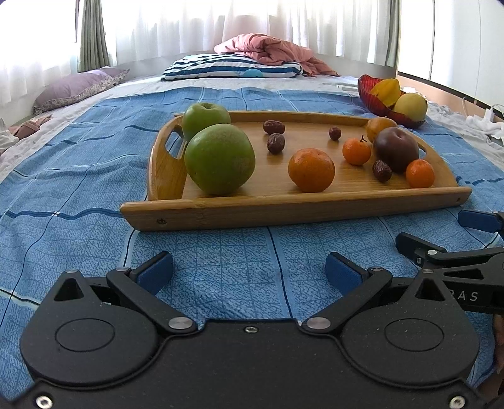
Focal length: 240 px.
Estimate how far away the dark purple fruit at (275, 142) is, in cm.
29.5
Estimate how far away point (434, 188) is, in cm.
19.2
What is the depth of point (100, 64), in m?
1.191
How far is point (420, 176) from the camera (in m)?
0.211
